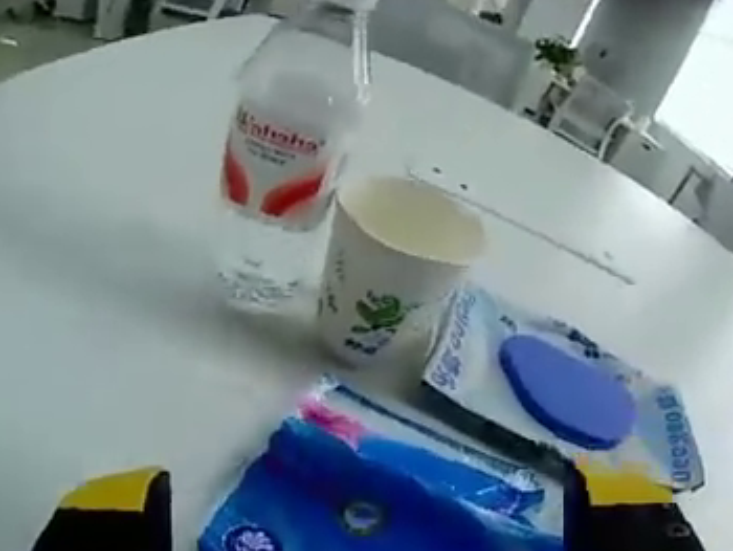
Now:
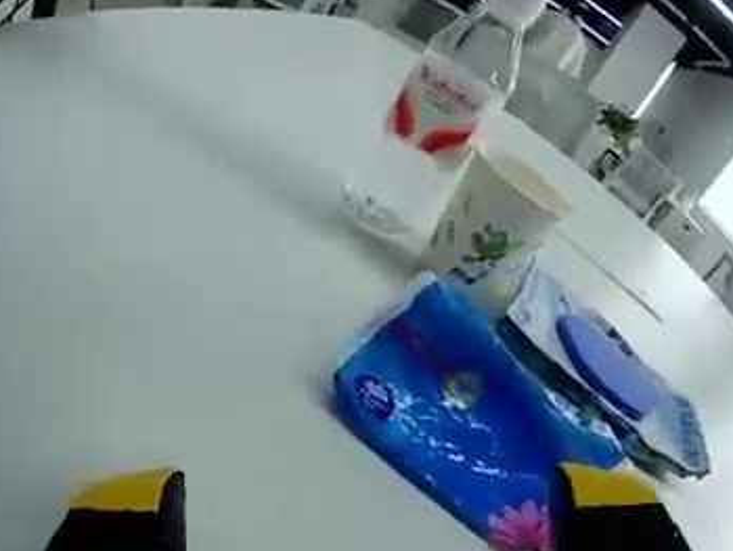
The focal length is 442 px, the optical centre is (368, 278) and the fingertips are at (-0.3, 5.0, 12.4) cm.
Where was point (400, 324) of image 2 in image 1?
[270, 461]
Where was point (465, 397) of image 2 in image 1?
[367, 522]
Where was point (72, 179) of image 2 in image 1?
out of view
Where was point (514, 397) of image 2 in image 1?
[425, 508]
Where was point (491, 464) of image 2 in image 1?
out of view
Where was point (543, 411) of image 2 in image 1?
[464, 514]
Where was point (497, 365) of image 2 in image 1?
[395, 480]
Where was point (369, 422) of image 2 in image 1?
out of view
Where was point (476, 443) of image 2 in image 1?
out of view
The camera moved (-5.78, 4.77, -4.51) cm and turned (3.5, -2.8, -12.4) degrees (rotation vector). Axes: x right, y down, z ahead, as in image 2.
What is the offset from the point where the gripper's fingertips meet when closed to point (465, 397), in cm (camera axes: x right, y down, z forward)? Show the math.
Match in image 1: (367, 522)
Lens distortion: too large to triangulate
Estimated depth ~ 19.0 cm
Right of the camera ~ 4.4 cm
Down from the camera ~ 5.3 cm
Offset = (right, down, depth) - fingertips = (4.4, 5.3, 19.0) - (-0.3, 5.0, 12.4) = (4.7, 0.3, 6.6) cm
Between the fingers? no
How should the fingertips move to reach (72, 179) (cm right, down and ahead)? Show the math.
Match in image 1: out of view, so can't triangulate
Estimated depth ~ 18.5 cm
Right of the camera ~ -15.2 cm
Down from the camera ~ -5.1 cm
Offset = (right, down, depth) - fingertips = (-15.2, -5.1, 18.5) - (-0.3, 5.0, 12.4) = (-14.9, -10.1, 6.1) cm
Between the fingers? no
